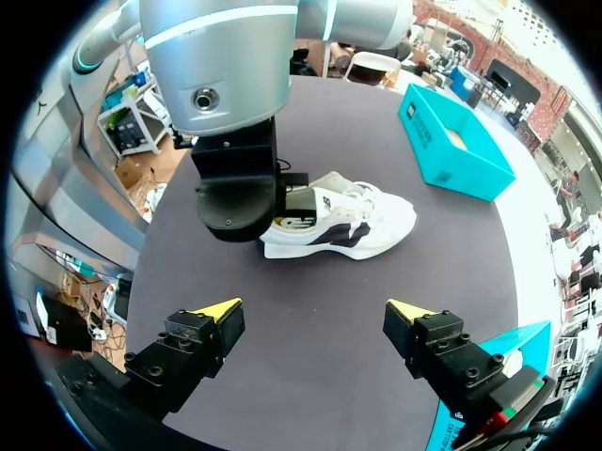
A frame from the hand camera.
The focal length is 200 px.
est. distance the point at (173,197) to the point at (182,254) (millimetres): 150
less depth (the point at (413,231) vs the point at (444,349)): point at (444,349)
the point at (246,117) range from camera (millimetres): 100
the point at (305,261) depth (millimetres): 334
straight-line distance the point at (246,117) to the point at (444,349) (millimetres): 153
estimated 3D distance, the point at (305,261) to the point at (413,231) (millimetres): 232
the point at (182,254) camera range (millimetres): 316
